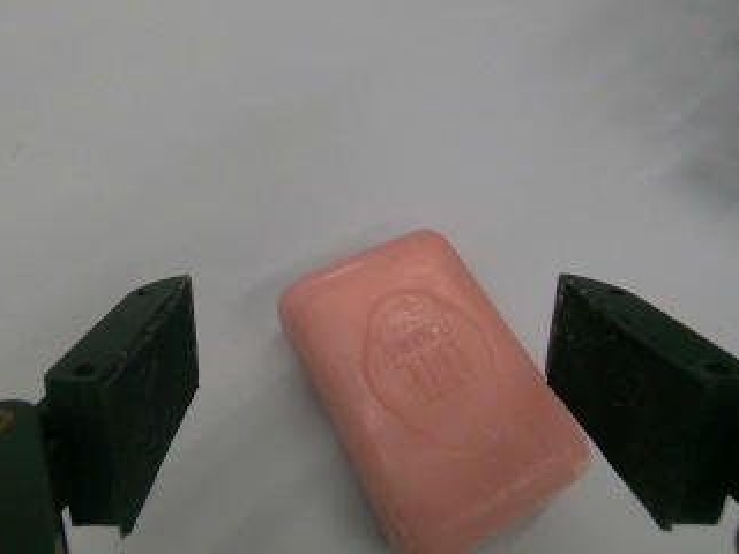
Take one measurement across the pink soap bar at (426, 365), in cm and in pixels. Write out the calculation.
Real span ≈ 7.6 cm
Endpoints: (369, 249), (504, 525)
Apparent span = √((504 − 369)² + (525 − 249)²) = 307 px
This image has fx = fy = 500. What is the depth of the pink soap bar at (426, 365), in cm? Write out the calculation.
Distance = focal length × real span / apparent span = 500 × 7.6 / 307 = 12.4 cm
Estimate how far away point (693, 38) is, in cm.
22.8
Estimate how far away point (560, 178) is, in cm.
18.9
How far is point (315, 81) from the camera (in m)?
0.21
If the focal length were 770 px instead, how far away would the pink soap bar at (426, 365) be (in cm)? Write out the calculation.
Distance = focal length × real span / apparent span = 770 × 7.6 / 307 = 19.1 cm
